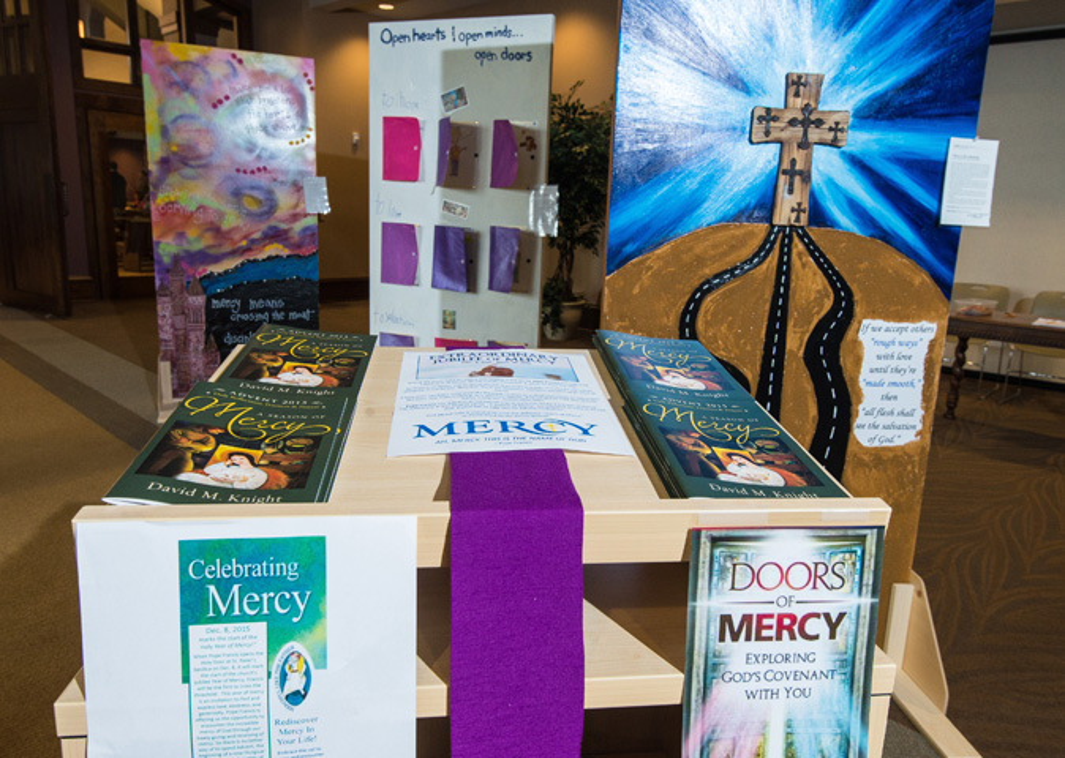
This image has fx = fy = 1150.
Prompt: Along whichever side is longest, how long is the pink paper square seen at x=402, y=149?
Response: 25 cm.

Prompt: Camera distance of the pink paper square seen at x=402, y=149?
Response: 445 cm.

